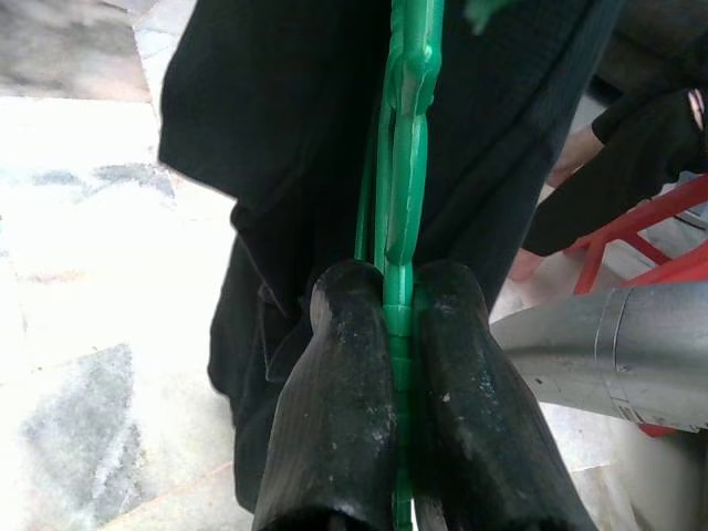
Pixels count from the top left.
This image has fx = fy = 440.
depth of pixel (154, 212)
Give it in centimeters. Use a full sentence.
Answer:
The camera sees pixel (154, 212) at a depth of 86.0 centimeters.
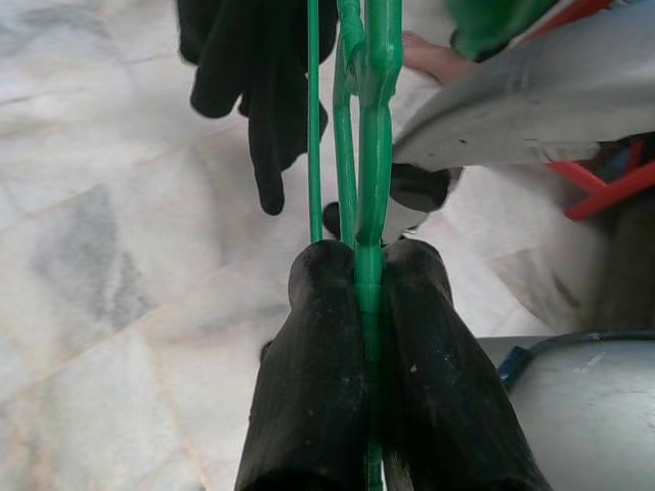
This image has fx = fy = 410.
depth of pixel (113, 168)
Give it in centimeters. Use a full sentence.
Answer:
The camera sees pixel (113, 168) at a depth of 76.0 centimeters.
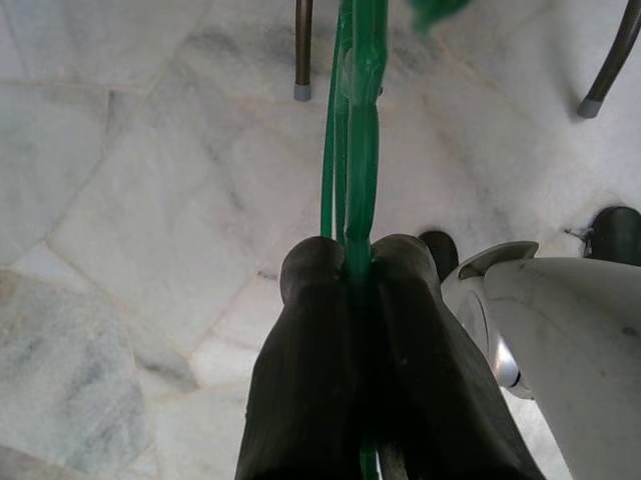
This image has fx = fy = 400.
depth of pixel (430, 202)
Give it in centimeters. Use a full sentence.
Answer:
The camera sees pixel (430, 202) at a depth of 59.7 centimeters.
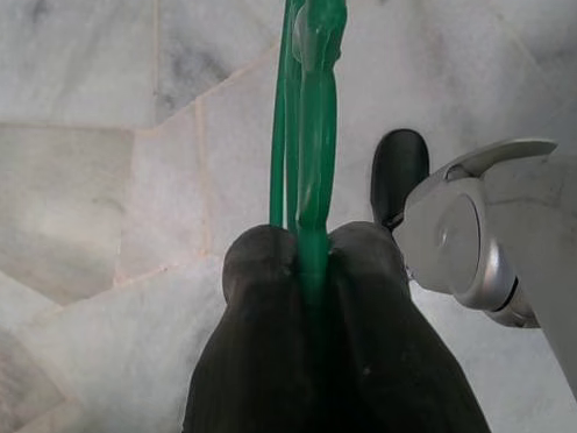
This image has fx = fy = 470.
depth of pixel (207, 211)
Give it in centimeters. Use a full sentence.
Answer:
The camera sees pixel (207, 211) at a depth of 63.6 centimeters.
